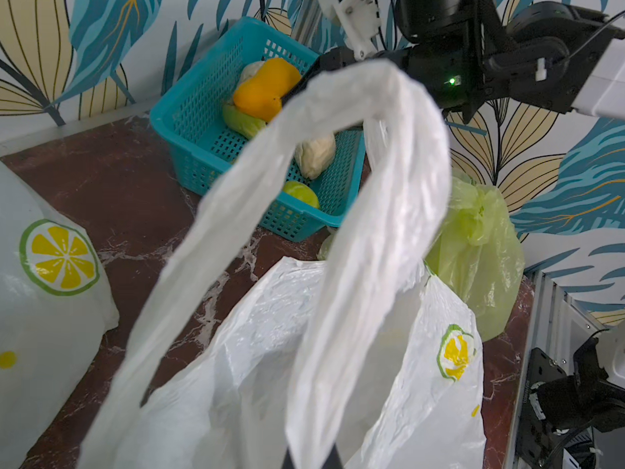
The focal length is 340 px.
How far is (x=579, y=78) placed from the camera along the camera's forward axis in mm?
264

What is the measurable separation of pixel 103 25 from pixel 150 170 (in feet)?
0.571

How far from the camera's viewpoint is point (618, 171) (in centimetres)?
60.0

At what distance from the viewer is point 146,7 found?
47.0 centimetres

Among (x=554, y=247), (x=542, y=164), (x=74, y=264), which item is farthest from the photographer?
(x=554, y=247)

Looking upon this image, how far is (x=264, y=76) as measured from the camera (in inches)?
19.98

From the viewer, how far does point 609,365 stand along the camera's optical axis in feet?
1.363

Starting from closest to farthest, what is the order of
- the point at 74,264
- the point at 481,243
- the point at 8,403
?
the point at 8,403 → the point at 74,264 → the point at 481,243

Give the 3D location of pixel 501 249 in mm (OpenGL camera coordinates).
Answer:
(237, -18, -425)

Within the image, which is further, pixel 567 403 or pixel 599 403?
pixel 567 403

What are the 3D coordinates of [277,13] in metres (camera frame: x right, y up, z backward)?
(-0.072, 0.422, -0.708)

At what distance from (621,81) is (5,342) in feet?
1.598

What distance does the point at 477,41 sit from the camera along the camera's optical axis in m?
0.283

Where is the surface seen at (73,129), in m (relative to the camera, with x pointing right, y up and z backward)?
(-0.332, 0.136, -0.473)

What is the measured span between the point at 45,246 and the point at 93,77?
297mm

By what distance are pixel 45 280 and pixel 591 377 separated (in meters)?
0.618

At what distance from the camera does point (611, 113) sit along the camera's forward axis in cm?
27.2

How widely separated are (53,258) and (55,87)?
0.900ft

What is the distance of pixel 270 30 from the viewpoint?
605 millimetres

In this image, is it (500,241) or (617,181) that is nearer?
(500,241)

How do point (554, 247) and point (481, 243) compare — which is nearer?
point (481, 243)

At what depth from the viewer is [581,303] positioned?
74.5 centimetres

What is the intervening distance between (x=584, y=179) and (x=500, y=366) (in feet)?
1.201
